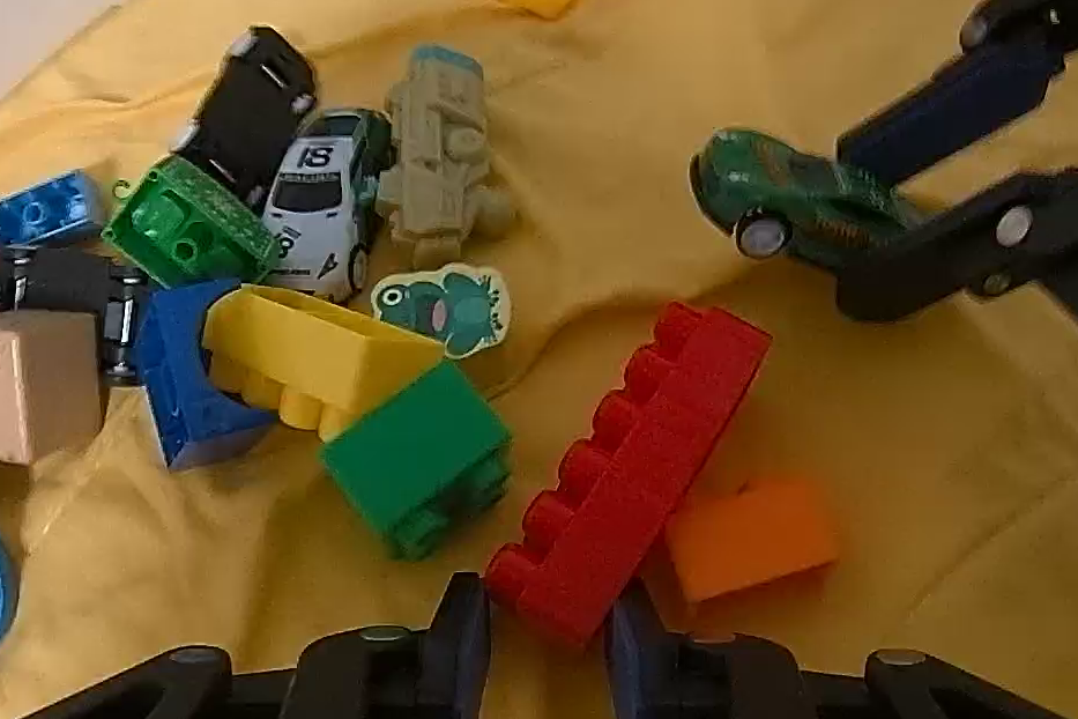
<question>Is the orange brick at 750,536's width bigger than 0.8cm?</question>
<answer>Yes.</answer>
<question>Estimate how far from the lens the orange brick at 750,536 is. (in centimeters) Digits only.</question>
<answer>15.0</answer>
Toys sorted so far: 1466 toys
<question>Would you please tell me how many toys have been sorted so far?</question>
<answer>So far, 1466 toys have been sorted.</answer>
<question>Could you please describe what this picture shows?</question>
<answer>Toy cars, colourful building bricks and a frog-like cutout lie on a yellow cloth, while one black gripper holds a red brick and another holds a green toy car.</answer>
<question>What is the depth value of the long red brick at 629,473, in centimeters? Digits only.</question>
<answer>13.9</answer>
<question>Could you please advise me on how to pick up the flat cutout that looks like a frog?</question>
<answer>Please grip it gently by its opposite edges so that it doesn't bend.</answer>
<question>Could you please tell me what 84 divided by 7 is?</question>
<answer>It is 12.</answer>
